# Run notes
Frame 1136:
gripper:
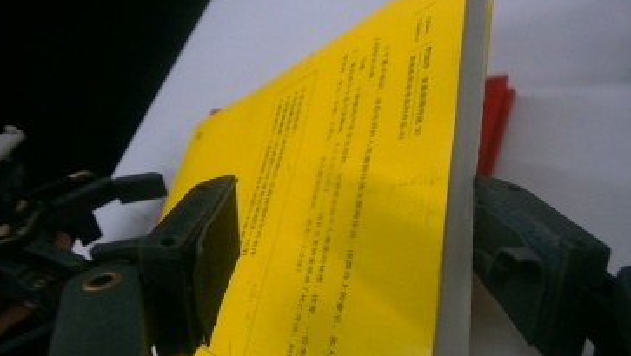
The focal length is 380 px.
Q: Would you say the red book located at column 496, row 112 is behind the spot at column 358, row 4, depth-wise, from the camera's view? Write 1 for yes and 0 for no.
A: 0
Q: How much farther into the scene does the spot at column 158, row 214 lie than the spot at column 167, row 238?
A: 25.4 centimeters
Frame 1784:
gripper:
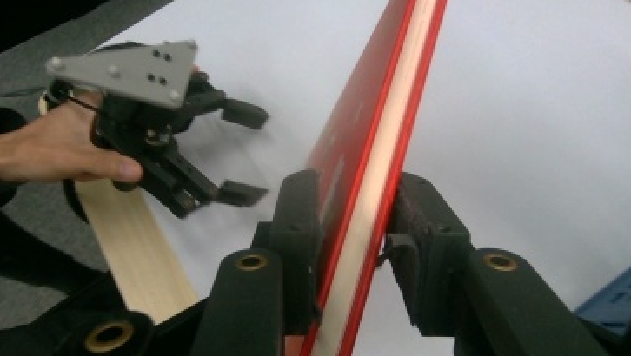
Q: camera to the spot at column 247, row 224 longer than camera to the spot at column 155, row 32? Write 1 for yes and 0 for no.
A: 0
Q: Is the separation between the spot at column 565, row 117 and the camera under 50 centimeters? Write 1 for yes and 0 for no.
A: 1
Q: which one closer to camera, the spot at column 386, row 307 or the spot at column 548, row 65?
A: the spot at column 386, row 307
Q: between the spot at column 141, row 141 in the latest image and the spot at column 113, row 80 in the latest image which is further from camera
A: the spot at column 141, row 141 in the latest image
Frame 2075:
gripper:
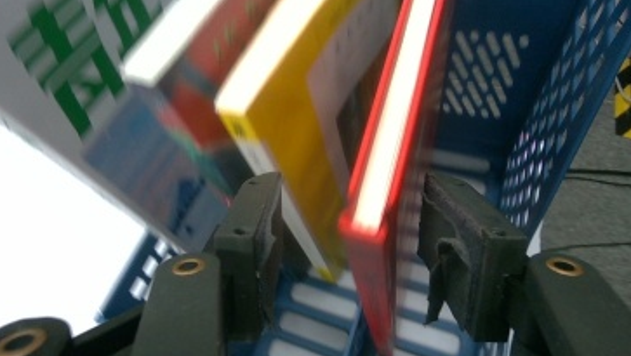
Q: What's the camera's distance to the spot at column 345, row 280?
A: 32.5 centimeters
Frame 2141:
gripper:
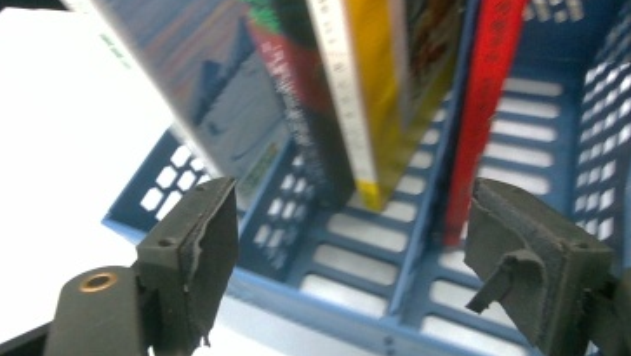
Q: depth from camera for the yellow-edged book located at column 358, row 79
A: 17.2 centimeters
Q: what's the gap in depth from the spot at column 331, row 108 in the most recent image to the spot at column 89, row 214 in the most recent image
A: 12.4 centimeters
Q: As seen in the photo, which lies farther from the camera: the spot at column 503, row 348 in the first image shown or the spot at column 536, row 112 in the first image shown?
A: the spot at column 536, row 112 in the first image shown
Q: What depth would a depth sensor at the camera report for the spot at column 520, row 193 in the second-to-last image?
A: 25.6 centimeters
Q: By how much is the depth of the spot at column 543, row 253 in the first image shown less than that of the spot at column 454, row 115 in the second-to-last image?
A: 27.0 centimeters
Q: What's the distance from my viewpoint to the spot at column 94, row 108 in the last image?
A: 40.7 centimeters
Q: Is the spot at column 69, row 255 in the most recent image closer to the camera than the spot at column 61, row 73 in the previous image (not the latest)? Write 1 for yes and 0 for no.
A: 0
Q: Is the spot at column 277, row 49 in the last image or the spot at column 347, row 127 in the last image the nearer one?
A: the spot at column 277, row 49 in the last image
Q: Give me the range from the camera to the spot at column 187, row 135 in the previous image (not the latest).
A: 15.0 centimeters
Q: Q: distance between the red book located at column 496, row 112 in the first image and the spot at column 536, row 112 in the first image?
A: 1.4 centimeters
